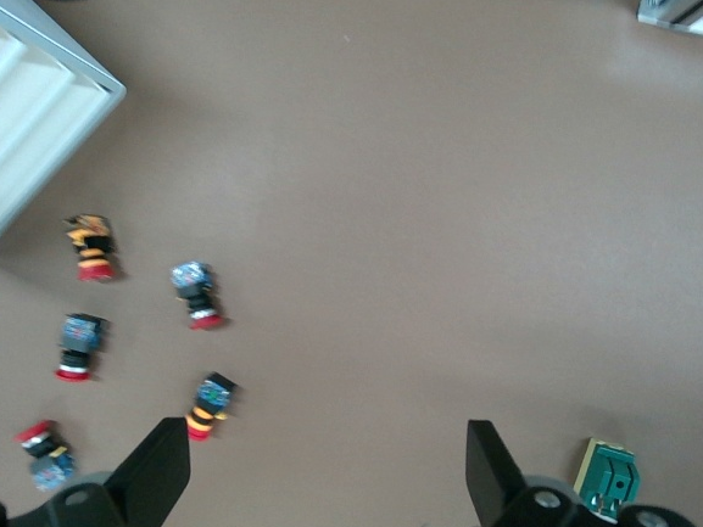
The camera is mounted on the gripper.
Work out how far the red buttons @ 195,292 is from the spot at 336,223. Report lengths in millimeters. Digits only.
185
How far back from the lens is the spot at 351,129? Report lengths in millimeters. Digits only.
562
the depth at the red buttons @ 195,292? Report lengths in millimeters. Digits only.
554
Depth to the spot at 66,207, please. Report lengths in millimeters. Digits only.
588
How far away does the spot at 590,312 sit from the point where this was shot? Report lengths in millimeters. Digits only.
554
Along the viewing direction, how far away is the spot at 431,375? Report lengths in millimeters. Digits only.
568
